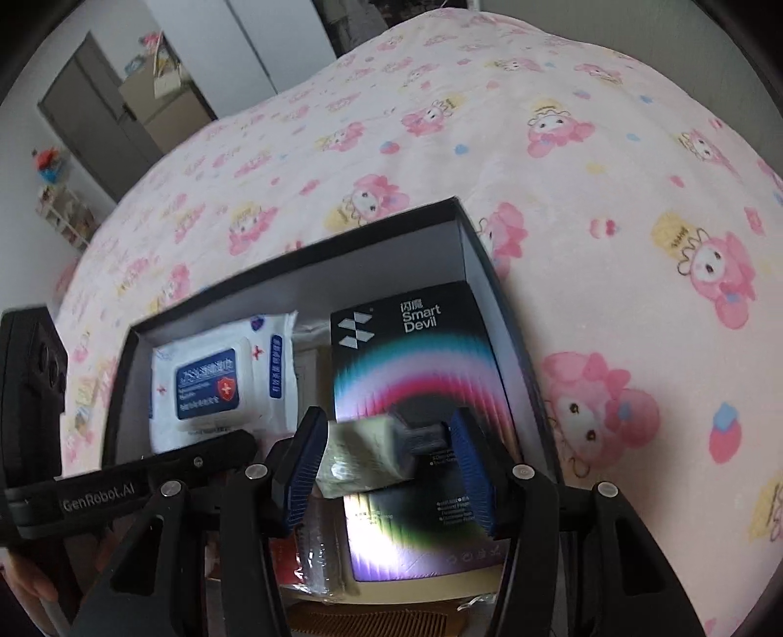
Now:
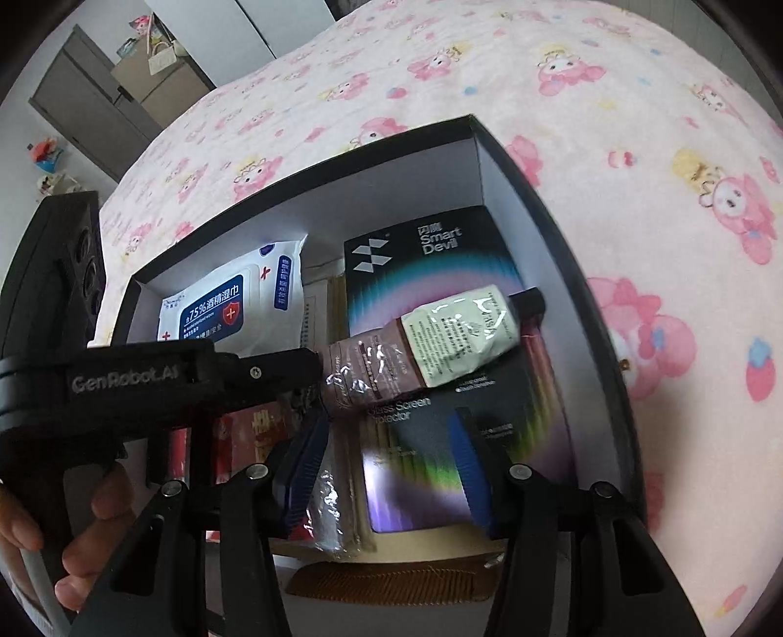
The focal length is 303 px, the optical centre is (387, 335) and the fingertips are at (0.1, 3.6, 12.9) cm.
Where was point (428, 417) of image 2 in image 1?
[403, 488]
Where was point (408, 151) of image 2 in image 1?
[394, 233]
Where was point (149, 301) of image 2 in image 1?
[143, 350]
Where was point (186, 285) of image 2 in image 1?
[178, 338]
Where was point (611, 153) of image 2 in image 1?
[594, 221]
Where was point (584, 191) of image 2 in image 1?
[564, 265]
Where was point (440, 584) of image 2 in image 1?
[416, 624]
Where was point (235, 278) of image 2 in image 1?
[228, 351]
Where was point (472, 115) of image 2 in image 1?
[455, 198]
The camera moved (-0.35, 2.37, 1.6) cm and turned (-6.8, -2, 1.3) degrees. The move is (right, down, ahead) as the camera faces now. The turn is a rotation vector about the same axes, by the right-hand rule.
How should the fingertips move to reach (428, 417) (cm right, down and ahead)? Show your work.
Same point in image 1: (403, 488)
Lens distortion: too large to triangulate
Depth by eye ≈ 14.2 cm
Right of the camera ≈ 2.0 cm
Down from the camera ≈ 4.0 cm
Offset = (right, down, depth) - fingertips = (2.0, 4.0, 14.2) - (0.1, 3.6, 12.9) = (1.9, 0.4, 1.3) cm
Between the fingers? maybe
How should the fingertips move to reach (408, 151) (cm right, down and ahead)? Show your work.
Same point in image 1: (394, 233)
Lens distortion: too large to triangulate
Depth by eye ≈ 14.7 cm
Right of the camera ≈ 1.2 cm
Down from the camera ≈ -10.3 cm
Offset = (right, down, depth) - fingertips = (1.2, -10.3, 14.7) - (0.1, 3.6, 12.9) = (1.1, -13.9, 1.8) cm
Between the fingers? no
